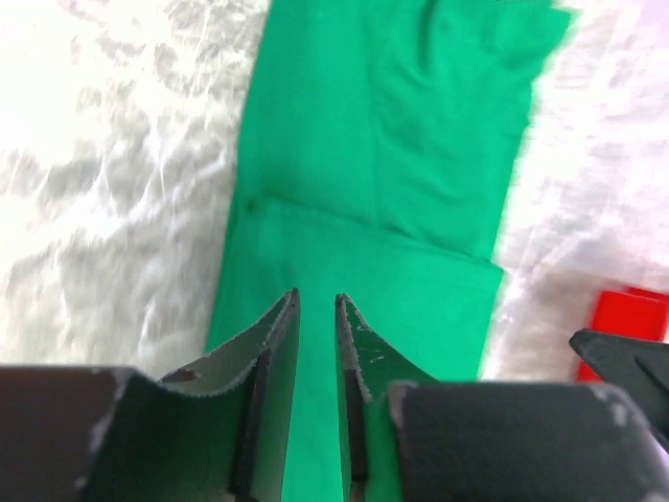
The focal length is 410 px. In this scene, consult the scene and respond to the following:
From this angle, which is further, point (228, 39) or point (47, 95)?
point (228, 39)

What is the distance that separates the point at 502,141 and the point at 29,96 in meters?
0.295

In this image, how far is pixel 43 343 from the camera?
18.0 cm

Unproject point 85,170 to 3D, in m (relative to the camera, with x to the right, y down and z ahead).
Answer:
(-0.107, -0.036, 0.176)

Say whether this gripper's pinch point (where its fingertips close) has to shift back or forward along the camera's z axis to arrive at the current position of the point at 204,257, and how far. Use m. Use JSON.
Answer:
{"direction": "forward", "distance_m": 0.062}

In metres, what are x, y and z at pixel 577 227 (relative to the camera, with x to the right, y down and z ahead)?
(0.250, -0.027, 0.415)

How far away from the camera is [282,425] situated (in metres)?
0.113

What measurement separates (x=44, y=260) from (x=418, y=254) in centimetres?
21.4

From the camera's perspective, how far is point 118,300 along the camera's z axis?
193mm

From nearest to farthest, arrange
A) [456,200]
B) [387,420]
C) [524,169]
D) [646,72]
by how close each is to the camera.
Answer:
[387,420] → [456,200] → [524,169] → [646,72]

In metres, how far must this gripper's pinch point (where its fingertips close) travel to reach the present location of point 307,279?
0.089

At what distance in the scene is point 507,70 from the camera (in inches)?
11.62

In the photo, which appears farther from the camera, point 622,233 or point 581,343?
point 622,233

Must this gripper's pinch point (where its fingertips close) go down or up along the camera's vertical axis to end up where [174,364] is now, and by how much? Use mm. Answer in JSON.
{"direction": "down", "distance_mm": 41}

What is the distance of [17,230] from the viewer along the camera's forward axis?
16.7 centimetres

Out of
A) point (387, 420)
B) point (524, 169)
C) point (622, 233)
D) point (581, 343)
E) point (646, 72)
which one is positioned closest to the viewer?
point (387, 420)

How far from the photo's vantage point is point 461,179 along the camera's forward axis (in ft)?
0.975

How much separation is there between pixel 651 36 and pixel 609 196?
0.547 feet

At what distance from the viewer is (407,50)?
0.245 m

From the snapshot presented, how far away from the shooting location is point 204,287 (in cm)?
21.5

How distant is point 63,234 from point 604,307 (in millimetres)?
510

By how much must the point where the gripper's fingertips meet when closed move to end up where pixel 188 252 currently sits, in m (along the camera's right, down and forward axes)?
(-0.067, -0.018, 0.058)

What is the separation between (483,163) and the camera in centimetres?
30.7

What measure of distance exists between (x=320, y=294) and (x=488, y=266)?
0.516 ft

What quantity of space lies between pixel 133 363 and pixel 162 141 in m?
0.110

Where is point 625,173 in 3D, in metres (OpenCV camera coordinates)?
(0.326, -0.090, 0.450)

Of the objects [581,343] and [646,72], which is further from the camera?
[646,72]
